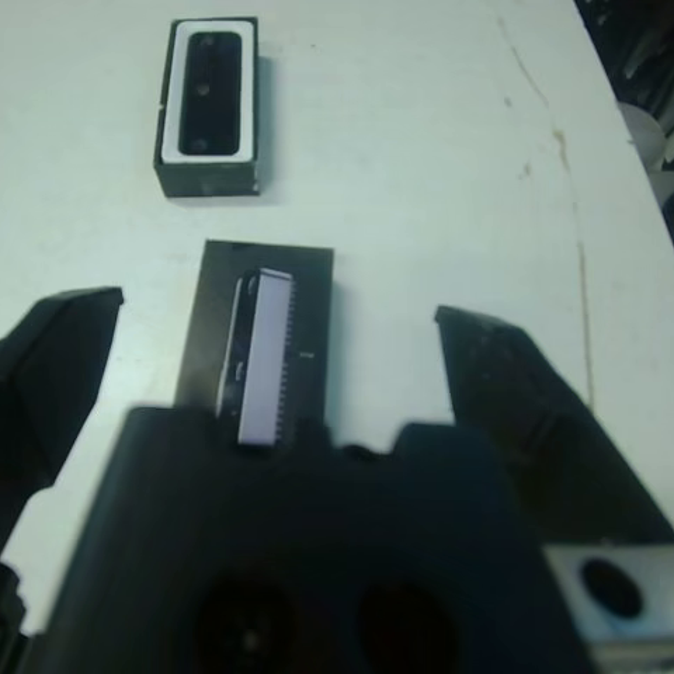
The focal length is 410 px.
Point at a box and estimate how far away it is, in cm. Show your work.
Position in the image: (253, 368)
Endpoints: (187, 339), (325, 350)
Size in the image = √((325 - 187)² + (350 - 339)²) = 138 px
True size ≈ 5.2 cm
Depth = focal length · true size / size in the image = 410 · 5.2 / 138 = 15.4 cm
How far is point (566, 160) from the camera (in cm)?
21.6
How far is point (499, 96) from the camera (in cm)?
23.4
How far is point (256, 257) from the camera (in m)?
0.168
